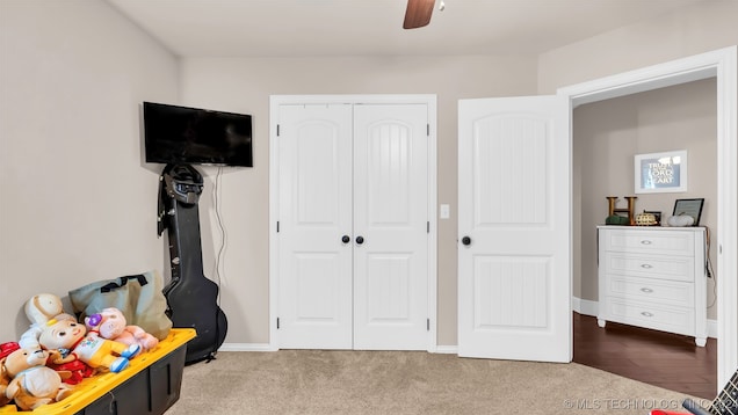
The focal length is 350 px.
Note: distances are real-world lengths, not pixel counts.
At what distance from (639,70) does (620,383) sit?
2.12 meters

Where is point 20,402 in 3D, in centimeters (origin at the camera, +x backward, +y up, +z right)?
(-132, -73, -130)

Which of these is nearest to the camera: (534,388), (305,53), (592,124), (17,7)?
(17,7)

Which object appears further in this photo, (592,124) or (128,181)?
(592,124)

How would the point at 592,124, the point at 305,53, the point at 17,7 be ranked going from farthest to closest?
the point at 592,124 > the point at 305,53 > the point at 17,7

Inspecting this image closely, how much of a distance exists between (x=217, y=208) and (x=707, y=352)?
4205mm

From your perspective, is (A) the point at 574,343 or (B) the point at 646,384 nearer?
(B) the point at 646,384

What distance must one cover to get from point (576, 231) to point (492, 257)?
6.38ft

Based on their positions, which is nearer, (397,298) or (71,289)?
(71,289)

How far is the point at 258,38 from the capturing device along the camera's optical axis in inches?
102

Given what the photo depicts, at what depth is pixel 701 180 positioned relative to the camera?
3376mm

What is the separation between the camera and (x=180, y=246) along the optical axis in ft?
8.40

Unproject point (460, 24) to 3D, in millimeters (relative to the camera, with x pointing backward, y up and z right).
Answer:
(-2404, 1246, 621)

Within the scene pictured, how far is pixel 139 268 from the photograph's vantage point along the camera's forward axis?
8.05 feet

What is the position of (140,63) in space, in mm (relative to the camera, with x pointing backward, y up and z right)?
(-2462, 1006, -1588)

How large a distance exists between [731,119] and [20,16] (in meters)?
3.77

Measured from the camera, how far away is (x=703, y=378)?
246cm

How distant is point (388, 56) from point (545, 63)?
1.27 m

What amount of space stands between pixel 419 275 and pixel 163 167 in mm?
2158

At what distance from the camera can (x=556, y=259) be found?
105 inches

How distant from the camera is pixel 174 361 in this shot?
1.99m

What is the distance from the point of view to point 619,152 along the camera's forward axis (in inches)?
152

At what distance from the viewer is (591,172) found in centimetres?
402
